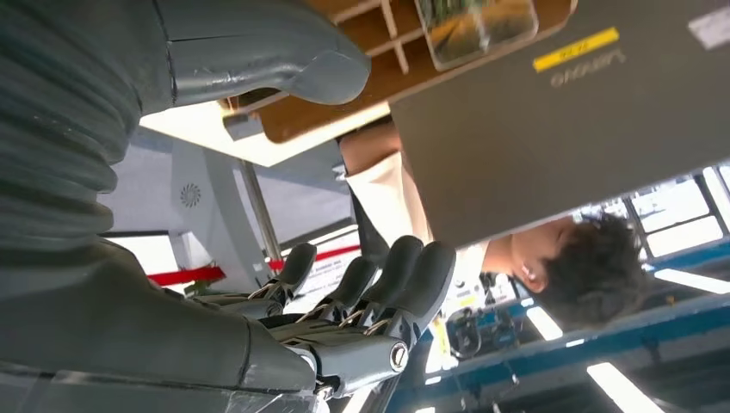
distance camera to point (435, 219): 27.4 centimetres
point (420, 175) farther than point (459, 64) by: 12.2 centimetres
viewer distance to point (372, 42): 15.5 centimetres
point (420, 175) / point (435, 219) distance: 3.5 centimetres
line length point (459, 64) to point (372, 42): 3.7 centimetres
